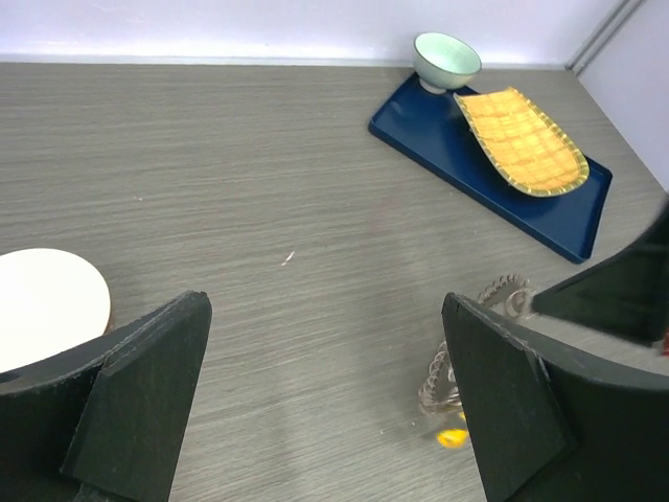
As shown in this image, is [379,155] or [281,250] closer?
[281,250]

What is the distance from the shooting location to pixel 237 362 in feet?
1.26

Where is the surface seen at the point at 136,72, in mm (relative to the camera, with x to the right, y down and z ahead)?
(-264, -239, 538)

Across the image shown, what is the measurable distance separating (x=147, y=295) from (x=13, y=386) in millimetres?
355

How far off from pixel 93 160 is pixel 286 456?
0.38m

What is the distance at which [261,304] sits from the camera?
420 mm

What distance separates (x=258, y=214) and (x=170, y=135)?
0.15 meters

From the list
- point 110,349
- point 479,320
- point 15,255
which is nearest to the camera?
point 110,349

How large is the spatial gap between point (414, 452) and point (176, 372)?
1.079ft

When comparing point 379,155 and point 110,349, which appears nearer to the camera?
point 110,349

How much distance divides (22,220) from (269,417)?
313 millimetres

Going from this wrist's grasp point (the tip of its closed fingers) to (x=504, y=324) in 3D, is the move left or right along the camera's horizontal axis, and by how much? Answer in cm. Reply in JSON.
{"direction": "right", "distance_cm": 4.8}

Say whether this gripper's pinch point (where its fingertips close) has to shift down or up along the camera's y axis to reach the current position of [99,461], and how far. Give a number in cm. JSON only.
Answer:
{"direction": "down", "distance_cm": 2.2}

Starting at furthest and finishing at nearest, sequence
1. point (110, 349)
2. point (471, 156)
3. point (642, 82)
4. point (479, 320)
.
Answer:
point (642, 82), point (471, 156), point (479, 320), point (110, 349)

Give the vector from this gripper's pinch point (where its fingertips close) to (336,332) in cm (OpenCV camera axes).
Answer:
(0.4, 6.3, 27.4)

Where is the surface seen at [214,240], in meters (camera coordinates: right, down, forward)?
(-0.130, -0.014, 0.444)

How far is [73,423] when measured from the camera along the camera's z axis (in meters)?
0.07

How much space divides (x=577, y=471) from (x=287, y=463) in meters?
0.33

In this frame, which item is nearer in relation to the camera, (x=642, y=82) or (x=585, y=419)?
(x=585, y=419)

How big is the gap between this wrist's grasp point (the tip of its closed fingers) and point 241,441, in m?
0.26

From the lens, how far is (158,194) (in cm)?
45.6

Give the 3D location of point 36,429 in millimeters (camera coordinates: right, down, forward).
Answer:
(-46, 27, 62)

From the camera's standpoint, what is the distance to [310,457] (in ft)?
1.18

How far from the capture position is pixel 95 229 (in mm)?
418

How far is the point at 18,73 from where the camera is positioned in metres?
0.49

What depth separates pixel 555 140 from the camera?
63.9cm

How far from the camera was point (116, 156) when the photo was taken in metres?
0.47
